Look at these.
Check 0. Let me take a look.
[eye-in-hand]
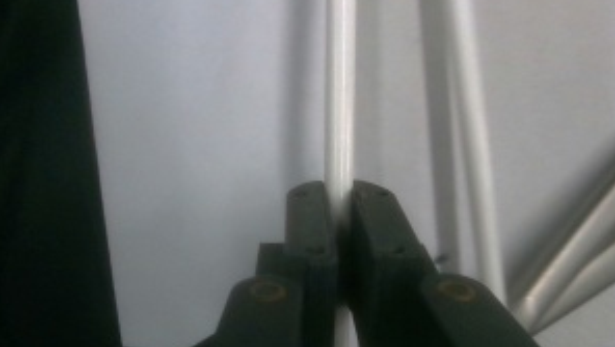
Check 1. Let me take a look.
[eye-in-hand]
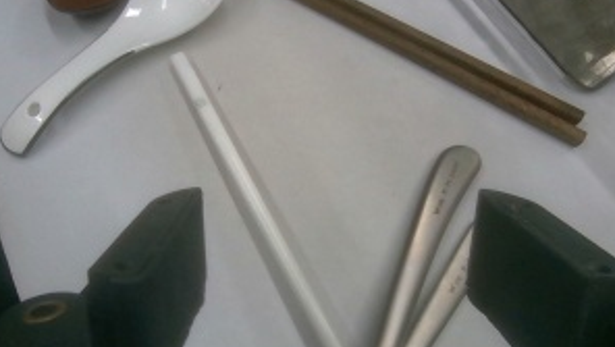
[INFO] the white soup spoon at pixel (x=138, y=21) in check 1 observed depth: 212 millimetres
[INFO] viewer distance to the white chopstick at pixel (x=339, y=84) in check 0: 122 millimetres
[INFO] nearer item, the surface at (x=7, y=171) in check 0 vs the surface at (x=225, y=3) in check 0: the surface at (x=225, y=3) in check 0
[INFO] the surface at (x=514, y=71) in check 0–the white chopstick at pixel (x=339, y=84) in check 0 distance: 56 millimetres
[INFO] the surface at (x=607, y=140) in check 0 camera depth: 142 millimetres
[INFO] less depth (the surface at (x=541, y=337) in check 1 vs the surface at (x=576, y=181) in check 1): the surface at (x=541, y=337) in check 1
